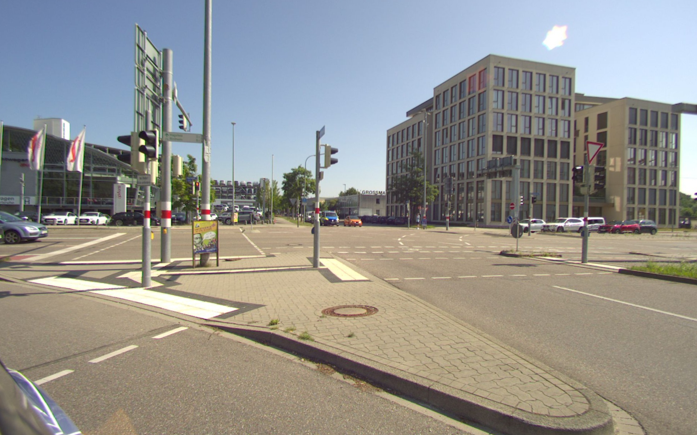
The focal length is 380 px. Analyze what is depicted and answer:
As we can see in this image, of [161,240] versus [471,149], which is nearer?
[161,240]

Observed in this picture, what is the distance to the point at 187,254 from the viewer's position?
13726 mm

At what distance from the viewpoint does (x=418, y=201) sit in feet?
193

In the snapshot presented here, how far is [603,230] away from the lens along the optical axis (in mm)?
38856

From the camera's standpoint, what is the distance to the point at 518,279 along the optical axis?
869cm

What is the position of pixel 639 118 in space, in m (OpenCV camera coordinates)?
(52.61, -17.48, 68.99)

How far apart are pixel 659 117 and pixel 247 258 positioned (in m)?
86.2

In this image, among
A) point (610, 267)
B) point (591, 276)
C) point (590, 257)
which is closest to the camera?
point (591, 276)

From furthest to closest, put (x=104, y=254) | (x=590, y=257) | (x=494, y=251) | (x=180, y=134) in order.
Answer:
(x=494, y=251)
(x=590, y=257)
(x=104, y=254)
(x=180, y=134)

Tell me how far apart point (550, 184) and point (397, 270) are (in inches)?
2465

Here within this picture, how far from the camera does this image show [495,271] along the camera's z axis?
10269 mm

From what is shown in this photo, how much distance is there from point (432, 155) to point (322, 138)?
226 ft

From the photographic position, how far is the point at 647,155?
229 ft

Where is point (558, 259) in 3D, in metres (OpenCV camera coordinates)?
(7.65, 1.47, 13.83)

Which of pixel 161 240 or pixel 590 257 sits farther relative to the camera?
pixel 161 240

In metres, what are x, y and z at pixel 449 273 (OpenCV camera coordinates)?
(2.57, 1.40, 9.67)

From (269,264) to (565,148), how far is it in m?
67.8

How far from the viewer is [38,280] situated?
8.48 metres

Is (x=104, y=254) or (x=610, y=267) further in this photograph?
(x=104, y=254)

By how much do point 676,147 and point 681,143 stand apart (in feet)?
3.98

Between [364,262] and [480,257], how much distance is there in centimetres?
505

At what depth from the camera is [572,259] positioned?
543 inches

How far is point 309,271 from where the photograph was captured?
947cm
